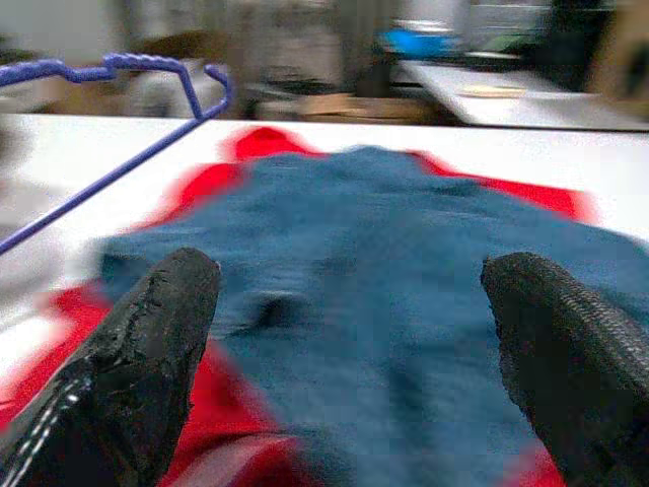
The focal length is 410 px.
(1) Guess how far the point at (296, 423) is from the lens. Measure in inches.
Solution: ~7.4 inches
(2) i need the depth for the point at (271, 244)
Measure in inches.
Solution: ~11.5 inches
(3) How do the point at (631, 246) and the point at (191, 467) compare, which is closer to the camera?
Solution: The point at (191, 467)
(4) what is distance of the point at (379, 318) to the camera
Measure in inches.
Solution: ~9.0 inches
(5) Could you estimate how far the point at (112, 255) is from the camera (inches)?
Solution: ~11.0 inches
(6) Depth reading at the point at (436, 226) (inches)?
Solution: ~10.9 inches
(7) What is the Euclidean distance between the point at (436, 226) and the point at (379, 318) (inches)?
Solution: ~3.3 inches
